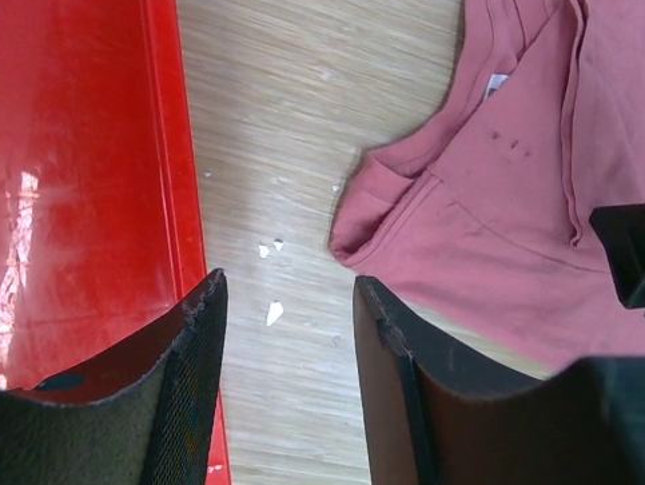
**Question:** Calculate the distance from the spot at pixel 309,19 to the spot at pixel 15,96.
[A] 180 mm
[B] 301 mm
**Answer:** [A]

**Question:** how far past the spot at pixel 148,344 is the spot at pixel 118,75, depth-wise
[A] 206 mm
[B] 145 mm
[C] 102 mm
**Answer:** [A]

**Question:** What's the distance between the spot at pixel 265,222 and the spot at pixel 118,75?
[A] 124 mm
[B] 239 mm
[C] 879 mm
[D] 458 mm
**Answer:** [A]

**Question:** What is the depth value of the spot at pixel 265,222?
[A] 85 mm
[B] 43 mm
[C] 334 mm
[D] 169 mm
**Answer:** [C]

